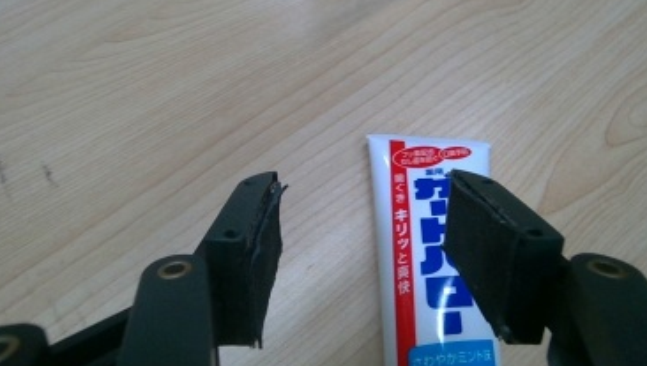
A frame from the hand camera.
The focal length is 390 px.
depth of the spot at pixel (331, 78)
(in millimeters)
216 millimeters
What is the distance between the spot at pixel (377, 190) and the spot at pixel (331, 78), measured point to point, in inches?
3.1 inches
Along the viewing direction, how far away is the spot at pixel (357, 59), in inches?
8.7 inches
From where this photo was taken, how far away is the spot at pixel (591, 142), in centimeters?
19.5 centimeters
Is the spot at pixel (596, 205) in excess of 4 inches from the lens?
Yes
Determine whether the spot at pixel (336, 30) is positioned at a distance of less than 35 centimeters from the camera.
Yes
